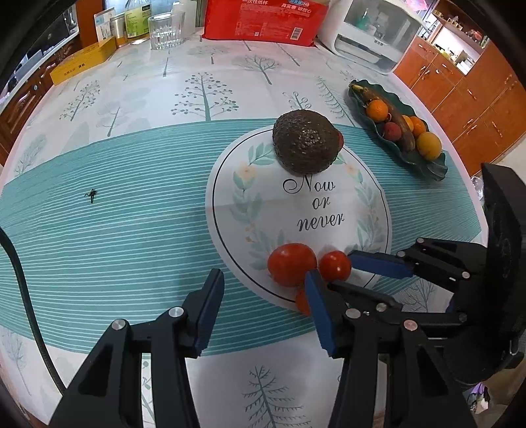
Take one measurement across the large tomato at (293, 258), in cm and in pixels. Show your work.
Actual size ≈ 3.4 cm
Edge pixels: (277, 283), (304, 244)
Size in pixels = √((304 - 277)² + (283 - 244)²) = 47 px
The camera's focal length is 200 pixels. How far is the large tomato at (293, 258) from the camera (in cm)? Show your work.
Depth = focal length × actual size / size in pixels = 200 × 3.4 / 47 = 14.5 cm
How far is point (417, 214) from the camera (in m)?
0.219
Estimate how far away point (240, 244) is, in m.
0.161
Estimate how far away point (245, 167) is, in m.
0.189
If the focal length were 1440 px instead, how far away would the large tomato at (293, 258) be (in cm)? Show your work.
Depth = focal length × actual size / size in pixels = 1440 × 3.4 / 47 = 104.2 cm
